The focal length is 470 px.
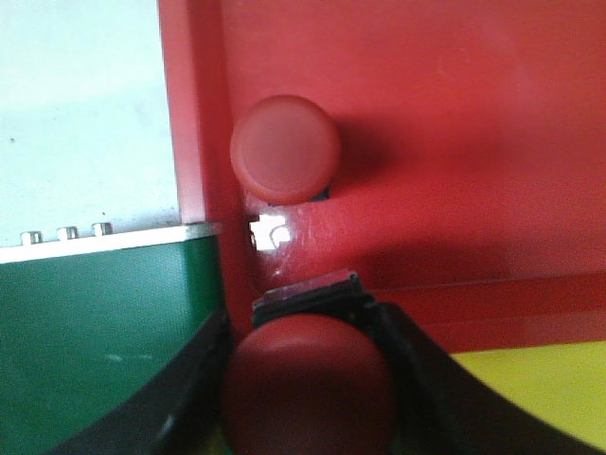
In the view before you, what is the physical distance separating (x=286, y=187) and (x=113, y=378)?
3.79 inches

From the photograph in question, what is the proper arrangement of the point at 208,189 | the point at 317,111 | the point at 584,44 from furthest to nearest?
the point at 584,44 > the point at 208,189 > the point at 317,111

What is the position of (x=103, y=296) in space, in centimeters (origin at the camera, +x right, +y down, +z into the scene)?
(-7.3, 3.0, 17.5)

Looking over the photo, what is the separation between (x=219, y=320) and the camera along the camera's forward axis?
0.343 feet

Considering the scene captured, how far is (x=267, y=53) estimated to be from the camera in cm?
23.8

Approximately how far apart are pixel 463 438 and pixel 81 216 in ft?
0.749

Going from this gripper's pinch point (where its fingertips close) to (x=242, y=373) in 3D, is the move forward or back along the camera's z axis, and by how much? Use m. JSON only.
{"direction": "back", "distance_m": 0.025}

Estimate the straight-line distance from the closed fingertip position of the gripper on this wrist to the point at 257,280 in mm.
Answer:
123

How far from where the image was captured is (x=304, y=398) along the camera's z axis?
87 mm

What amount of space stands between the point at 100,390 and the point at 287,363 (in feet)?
0.388

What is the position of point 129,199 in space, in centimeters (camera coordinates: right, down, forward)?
(-8.9, -0.9, 24.3)

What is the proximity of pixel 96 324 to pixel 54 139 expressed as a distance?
118mm

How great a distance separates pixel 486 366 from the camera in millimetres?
232

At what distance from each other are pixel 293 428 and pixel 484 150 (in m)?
0.188

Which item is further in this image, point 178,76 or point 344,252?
point 344,252

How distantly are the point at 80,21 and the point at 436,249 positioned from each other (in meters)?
0.219

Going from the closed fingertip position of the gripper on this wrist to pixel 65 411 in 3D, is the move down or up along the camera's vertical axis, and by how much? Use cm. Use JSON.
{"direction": "down", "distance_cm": 4.1}

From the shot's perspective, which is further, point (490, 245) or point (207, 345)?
point (490, 245)

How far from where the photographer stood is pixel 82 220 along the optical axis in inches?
9.61

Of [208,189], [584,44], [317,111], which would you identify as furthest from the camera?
[584,44]

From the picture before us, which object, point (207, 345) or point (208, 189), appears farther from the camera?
point (208, 189)

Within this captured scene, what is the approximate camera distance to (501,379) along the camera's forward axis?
232 millimetres

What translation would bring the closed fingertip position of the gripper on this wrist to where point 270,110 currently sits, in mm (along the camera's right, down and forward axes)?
(-14, -69, 49)

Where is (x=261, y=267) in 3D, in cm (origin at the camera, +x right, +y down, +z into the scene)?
(-2.0, 2.6, 23.7)

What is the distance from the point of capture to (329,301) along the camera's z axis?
0.107 metres

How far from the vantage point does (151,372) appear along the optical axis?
0.175m

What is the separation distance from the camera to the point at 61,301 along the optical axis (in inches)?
6.92
